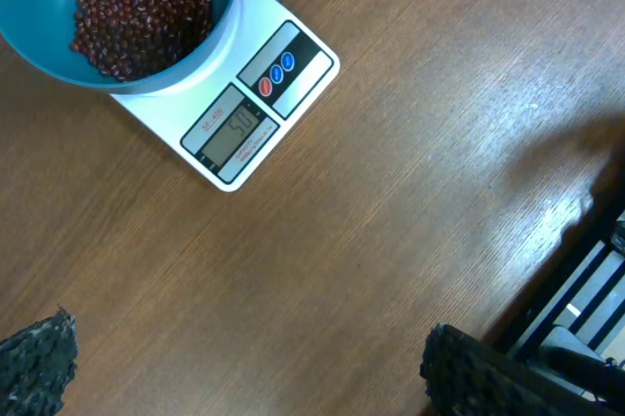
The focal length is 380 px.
To reach the scale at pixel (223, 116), the hand has to go left.
For the fingertips to be even with the scale, the arm must advance twenty-five centimetres.
